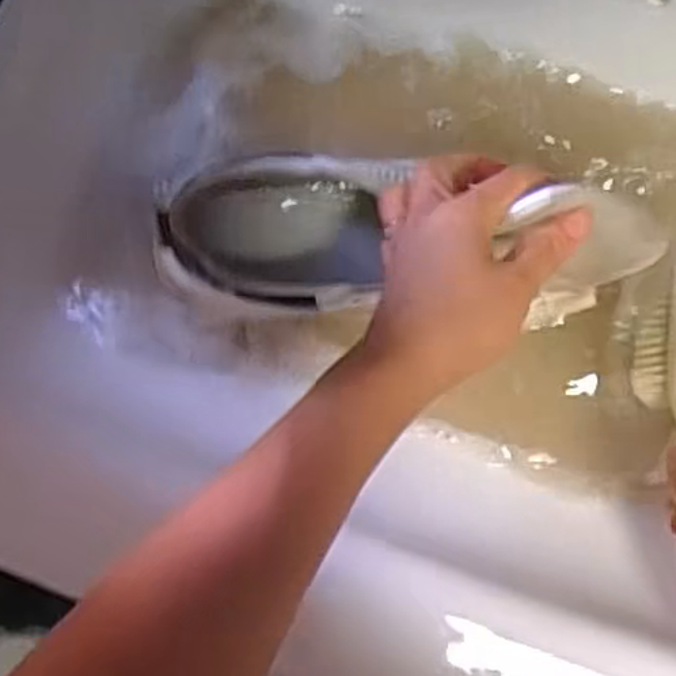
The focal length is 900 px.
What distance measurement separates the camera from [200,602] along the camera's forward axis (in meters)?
0.30

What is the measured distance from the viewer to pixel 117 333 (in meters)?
0.55

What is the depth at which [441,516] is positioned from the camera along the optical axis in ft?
1.71

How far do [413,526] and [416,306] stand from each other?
19.8 centimetres

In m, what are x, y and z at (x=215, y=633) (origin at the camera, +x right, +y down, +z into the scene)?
(-0.041, 0.098, 0.303)

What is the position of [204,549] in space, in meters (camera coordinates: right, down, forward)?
(-0.045, 0.070, 0.303)

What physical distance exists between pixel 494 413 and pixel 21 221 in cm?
29.7

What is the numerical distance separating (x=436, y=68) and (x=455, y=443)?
0.22m

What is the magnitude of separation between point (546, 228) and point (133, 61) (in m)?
0.27

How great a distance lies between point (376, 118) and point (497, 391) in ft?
0.58

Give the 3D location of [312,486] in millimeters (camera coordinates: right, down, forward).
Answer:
(-10, 54, 331)

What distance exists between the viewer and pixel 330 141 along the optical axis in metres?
0.54

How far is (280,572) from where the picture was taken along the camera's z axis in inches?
12.76

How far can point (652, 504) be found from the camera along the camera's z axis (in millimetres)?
510

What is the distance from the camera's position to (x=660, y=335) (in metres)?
0.51

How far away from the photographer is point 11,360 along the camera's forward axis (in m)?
0.52

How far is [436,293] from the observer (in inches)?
14.22

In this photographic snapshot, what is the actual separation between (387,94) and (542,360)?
0.600 feet
